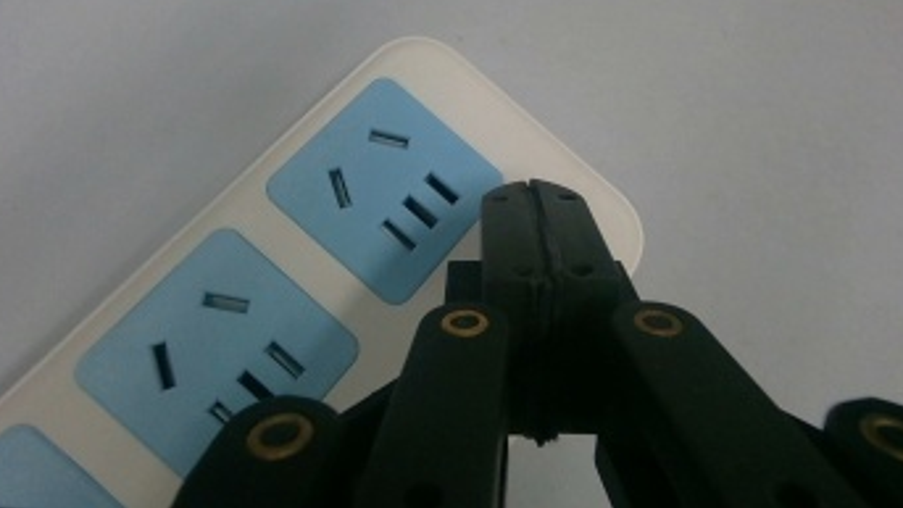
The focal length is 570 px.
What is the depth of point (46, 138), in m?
0.13
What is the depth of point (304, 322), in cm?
10.1
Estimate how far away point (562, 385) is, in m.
0.07
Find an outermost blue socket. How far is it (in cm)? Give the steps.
Pixel: (380, 188)
Opposite edges: (321, 129), (451, 245)
Span in pixels = √((451 - 321)² + (245 - 129)²) = 174 px
Real span ≈ 3.4 cm
Distance = focal length × real span / span in pixels = 570 × 3.4 / 174 = 11.1 cm
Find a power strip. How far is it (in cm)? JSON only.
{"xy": [277, 301], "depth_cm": 10.1}
